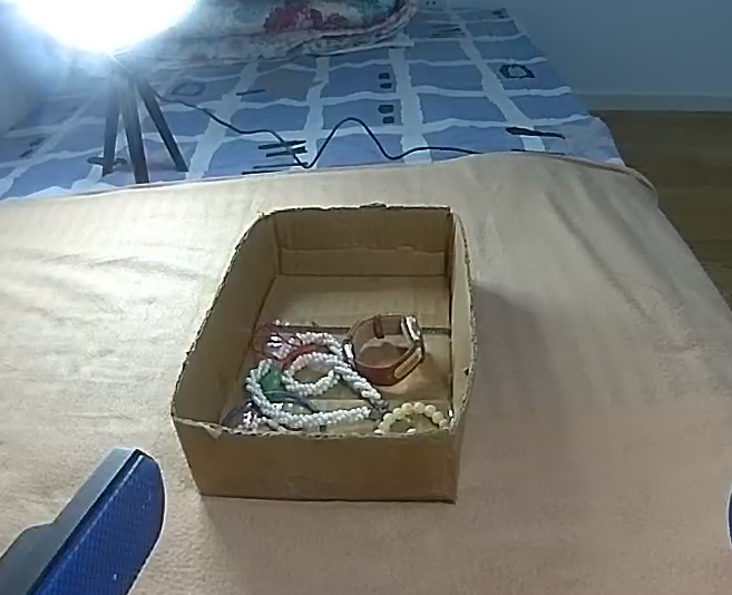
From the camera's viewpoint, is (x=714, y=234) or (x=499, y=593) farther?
(x=714, y=234)

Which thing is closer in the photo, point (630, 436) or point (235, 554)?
point (235, 554)

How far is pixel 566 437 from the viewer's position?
428 mm

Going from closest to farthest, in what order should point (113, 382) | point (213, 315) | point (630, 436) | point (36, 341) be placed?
point (630, 436) → point (213, 315) → point (113, 382) → point (36, 341)

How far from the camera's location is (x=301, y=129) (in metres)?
0.962

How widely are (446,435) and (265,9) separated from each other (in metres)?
1.127

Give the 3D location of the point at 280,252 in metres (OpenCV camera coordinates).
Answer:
(-0.076, -0.039, 0.601)

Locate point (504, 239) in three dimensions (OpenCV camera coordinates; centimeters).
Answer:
(13.0, -5.5, 63.9)

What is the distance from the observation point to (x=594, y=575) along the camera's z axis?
34.0 centimetres

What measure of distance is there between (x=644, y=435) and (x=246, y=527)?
26.0cm

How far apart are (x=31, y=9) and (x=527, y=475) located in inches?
28.16

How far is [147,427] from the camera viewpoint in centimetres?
46.4

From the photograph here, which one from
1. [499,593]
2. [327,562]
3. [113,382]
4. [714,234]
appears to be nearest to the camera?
[499,593]

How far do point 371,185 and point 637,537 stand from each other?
1.620 feet

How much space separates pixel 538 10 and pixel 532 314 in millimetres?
1447

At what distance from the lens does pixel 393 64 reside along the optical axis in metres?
1.216

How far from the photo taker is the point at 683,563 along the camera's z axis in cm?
33.7

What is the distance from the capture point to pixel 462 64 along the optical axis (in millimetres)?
1223

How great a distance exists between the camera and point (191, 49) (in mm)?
1285

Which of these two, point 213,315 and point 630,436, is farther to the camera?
point 213,315

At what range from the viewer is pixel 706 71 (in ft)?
5.849

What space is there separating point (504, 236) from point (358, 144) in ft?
1.032

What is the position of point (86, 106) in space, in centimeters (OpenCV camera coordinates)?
(-52.7, -34.4, 116.8)
